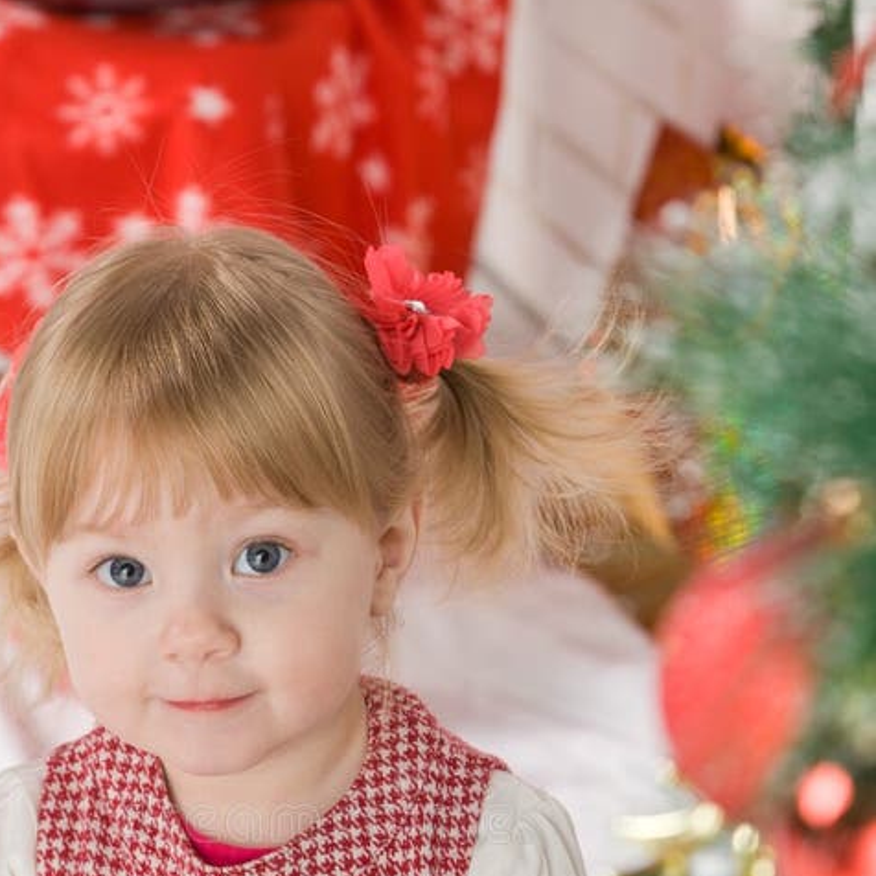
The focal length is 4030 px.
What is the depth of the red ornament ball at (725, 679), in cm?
99.0
